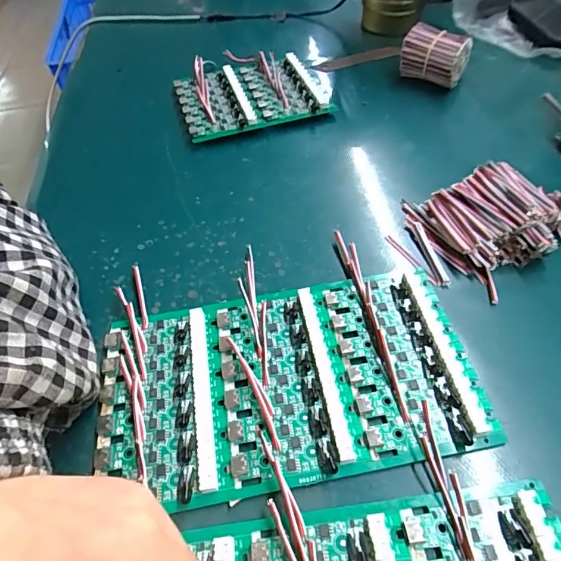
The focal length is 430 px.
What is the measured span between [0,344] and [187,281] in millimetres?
114

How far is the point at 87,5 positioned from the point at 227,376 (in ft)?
5.83

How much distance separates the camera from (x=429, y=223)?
275 millimetres

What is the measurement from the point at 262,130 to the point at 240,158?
0.04 metres

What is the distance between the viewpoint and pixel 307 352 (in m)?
0.23

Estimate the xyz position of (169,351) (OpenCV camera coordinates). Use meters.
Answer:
(-0.061, 0.039, 0.235)

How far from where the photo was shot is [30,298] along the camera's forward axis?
0.639ft

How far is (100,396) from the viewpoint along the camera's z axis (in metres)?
0.22

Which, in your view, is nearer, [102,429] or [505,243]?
[102,429]

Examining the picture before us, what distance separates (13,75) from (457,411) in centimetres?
275.6

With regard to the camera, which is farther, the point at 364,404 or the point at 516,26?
the point at 516,26

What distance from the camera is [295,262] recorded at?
0.27 metres

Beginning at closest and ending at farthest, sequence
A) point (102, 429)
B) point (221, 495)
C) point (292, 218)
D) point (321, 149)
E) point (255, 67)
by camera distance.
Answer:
point (221, 495), point (102, 429), point (292, 218), point (321, 149), point (255, 67)

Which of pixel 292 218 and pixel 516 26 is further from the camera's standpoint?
pixel 516 26

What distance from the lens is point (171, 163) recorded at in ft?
1.14

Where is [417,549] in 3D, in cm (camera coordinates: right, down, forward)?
(5.5, 10.9, 17.2)

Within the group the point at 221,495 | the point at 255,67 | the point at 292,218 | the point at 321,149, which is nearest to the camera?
the point at 221,495

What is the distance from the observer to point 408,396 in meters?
0.21

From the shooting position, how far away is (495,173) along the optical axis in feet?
0.91

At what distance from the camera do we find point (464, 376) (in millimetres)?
210

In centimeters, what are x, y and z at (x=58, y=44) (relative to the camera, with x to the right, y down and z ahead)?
(-68.7, -72.9, 131.6)

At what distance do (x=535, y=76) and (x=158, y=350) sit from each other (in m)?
0.42

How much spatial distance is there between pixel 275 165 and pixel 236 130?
0.05m
